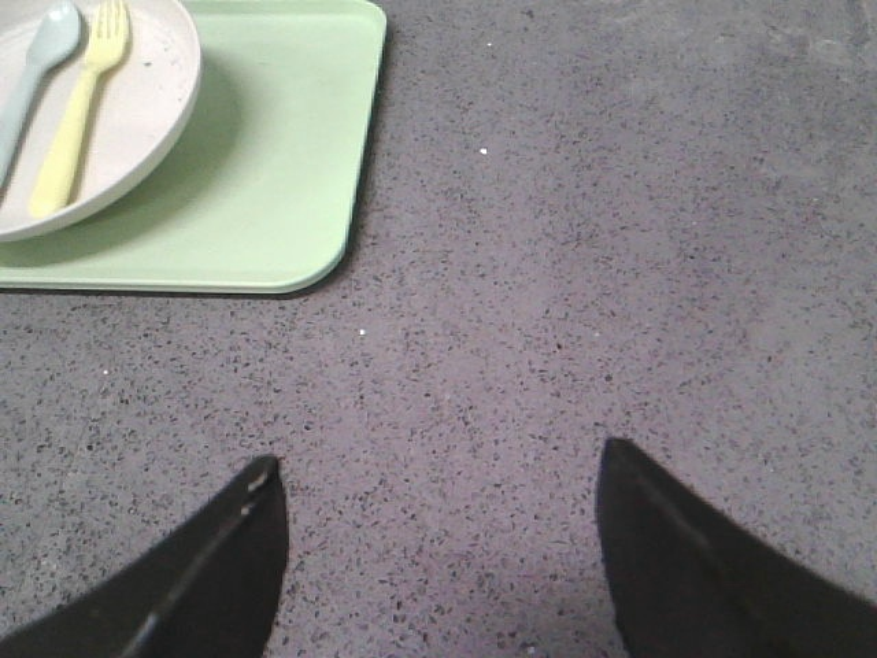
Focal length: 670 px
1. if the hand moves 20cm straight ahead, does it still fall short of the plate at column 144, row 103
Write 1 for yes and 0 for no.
1
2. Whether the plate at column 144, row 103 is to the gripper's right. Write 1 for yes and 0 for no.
0
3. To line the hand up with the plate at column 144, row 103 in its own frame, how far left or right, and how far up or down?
19.3cm to the left, 4.3cm up
